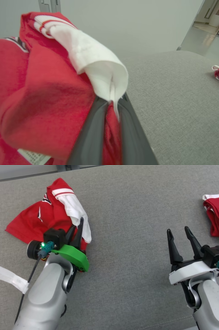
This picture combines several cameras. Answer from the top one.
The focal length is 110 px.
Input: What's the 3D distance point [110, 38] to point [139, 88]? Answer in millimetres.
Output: 466 mm.
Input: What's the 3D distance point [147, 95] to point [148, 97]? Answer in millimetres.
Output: 6 mm.
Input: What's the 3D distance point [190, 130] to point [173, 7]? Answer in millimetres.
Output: 800 mm.
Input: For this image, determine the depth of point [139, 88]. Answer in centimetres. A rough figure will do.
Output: 25 cm.
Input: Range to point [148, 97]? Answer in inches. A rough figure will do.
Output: 9 in.
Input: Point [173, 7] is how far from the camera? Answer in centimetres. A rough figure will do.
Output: 69 cm.
